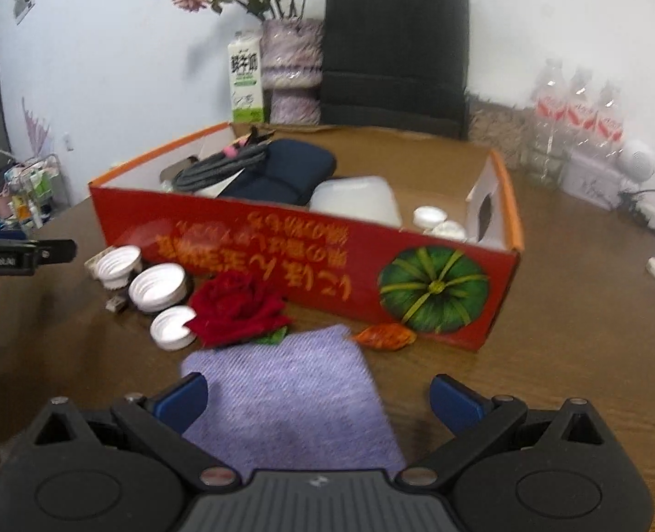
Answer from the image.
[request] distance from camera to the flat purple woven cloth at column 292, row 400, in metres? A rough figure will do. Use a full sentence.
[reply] Seen from the camera, the flat purple woven cloth at column 292, row 400 lies at a depth of 0.16 m.
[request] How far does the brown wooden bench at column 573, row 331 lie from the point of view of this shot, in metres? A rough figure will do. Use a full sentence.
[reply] The brown wooden bench at column 573, row 331 appears at a camera distance of 0.20 m.
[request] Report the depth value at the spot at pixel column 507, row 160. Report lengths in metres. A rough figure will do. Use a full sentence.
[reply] The scene depth at the spot at pixel column 507, row 160 is 0.51 m.
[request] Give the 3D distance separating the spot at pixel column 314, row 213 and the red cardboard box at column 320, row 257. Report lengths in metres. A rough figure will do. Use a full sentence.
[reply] The real-world distance between the spot at pixel column 314, row 213 and the red cardboard box at column 320, row 257 is approximately 0.03 m.
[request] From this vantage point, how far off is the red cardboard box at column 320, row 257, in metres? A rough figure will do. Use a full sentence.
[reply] From where the picture was taken, the red cardboard box at column 320, row 257 is about 0.19 m away.
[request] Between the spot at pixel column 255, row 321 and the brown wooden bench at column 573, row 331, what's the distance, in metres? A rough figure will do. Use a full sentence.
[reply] The segment joining the spot at pixel column 255, row 321 and the brown wooden bench at column 573, row 331 has a length of 0.22 m.
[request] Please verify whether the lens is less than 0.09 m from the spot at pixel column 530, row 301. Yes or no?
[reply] No
